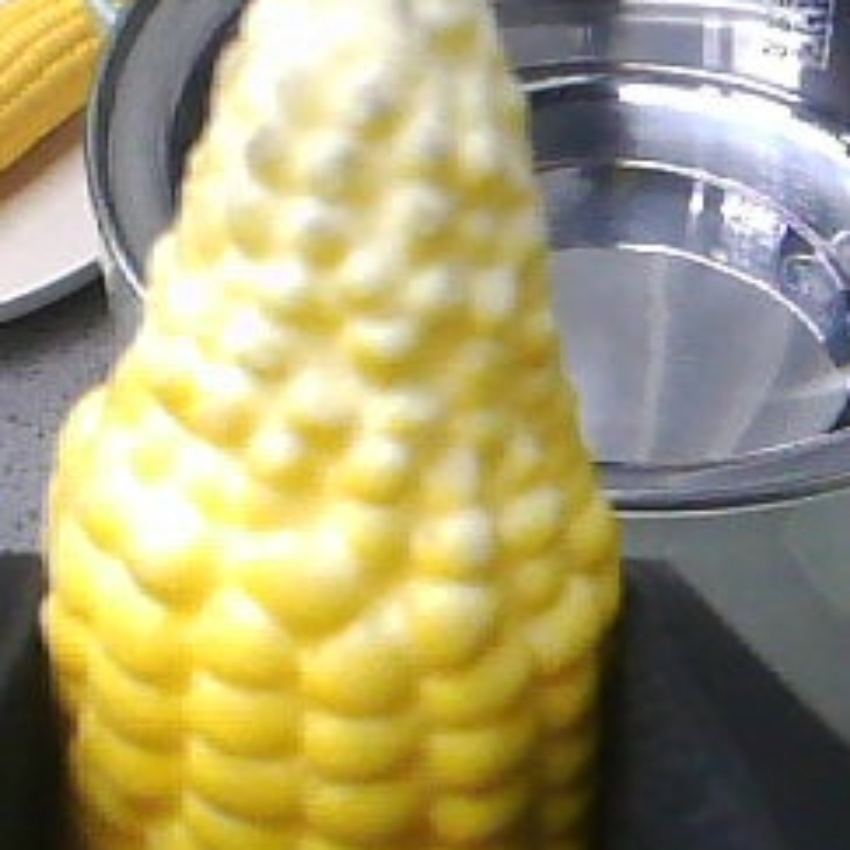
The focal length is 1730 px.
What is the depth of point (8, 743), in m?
0.095
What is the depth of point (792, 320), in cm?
46.8
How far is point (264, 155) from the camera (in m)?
0.095
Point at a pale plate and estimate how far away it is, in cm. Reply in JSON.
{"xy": [22, 246], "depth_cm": 54.4}
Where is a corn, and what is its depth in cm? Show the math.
Pixel: (330, 533)
Edge pixels: (47, 525), (614, 536)
Span in pixels = √((614 − 47)² + (536 − 525)²) = 567 px
True span ≈ 3.5 cm
Depth = focal length × true span / span in pixels = 1730 × 3.5 / 567 = 10.7 cm
